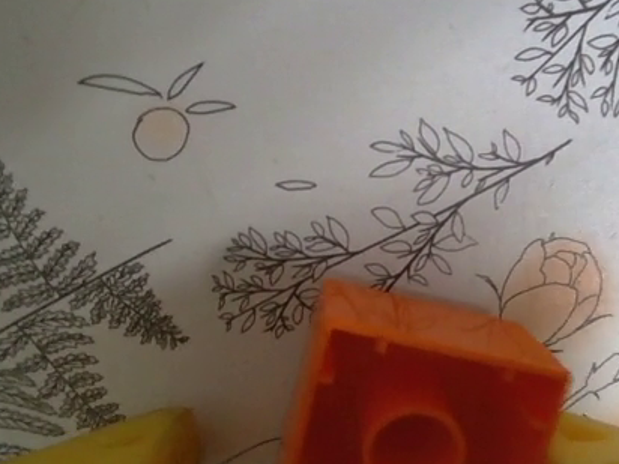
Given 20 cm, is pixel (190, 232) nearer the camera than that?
Yep.
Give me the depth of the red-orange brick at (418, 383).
Roughly 7.5 cm from the viewpoint.
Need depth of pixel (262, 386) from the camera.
Approximately 9.5 cm.
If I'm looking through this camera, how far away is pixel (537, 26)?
Maybe 8.5 cm.
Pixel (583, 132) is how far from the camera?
I'd estimate 8.7 cm.
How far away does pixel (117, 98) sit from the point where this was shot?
Depth: 8.7 cm.
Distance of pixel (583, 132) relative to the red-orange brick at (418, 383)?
The distance is about 4.6 cm.
